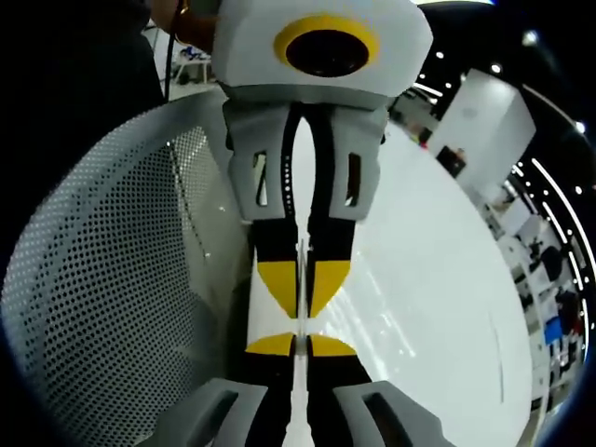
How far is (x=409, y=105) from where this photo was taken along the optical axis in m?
3.492

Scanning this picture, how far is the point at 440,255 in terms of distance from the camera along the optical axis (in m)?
0.357

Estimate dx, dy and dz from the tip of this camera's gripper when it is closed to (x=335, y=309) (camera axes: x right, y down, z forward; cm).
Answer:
(3.0, 2.9, 8.4)

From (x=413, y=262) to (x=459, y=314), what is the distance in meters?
0.157

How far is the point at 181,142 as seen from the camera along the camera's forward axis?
0.142 m

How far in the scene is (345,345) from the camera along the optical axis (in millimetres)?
89

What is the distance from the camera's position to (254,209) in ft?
0.342

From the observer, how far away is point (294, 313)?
0.423 feet

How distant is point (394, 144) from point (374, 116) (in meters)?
0.994

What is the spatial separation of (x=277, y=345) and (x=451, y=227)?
627mm

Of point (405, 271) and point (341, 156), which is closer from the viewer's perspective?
point (341, 156)

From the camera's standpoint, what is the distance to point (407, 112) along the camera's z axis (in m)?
3.598

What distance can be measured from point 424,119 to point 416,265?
4754 mm

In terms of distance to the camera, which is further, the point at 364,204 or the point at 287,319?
the point at 287,319

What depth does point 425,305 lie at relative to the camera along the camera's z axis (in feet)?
0.835

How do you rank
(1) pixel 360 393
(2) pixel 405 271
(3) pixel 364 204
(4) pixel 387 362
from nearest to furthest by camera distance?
(1) pixel 360 393 < (3) pixel 364 204 < (4) pixel 387 362 < (2) pixel 405 271

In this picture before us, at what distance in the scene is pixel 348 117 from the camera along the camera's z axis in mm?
80

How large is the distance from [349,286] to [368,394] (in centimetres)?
19.6

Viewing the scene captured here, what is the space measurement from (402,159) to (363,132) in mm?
810

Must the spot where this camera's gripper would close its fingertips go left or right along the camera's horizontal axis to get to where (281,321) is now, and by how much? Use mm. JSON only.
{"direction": "left", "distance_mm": 29}

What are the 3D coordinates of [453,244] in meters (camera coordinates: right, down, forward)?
(0.427, 0.023, 0.421)

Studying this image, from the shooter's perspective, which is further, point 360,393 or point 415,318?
point 415,318

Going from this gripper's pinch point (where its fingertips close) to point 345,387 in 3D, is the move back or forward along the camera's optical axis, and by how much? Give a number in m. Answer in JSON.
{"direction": "back", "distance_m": 0.076}

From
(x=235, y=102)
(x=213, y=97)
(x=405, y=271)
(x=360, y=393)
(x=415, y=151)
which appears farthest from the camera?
(x=415, y=151)

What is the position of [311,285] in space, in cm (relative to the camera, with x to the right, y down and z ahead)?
(0.8, 3.2, 12.7)

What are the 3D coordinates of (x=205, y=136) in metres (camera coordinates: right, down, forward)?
(-0.100, -0.106, 0.173)

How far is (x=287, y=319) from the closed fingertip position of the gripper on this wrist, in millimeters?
72
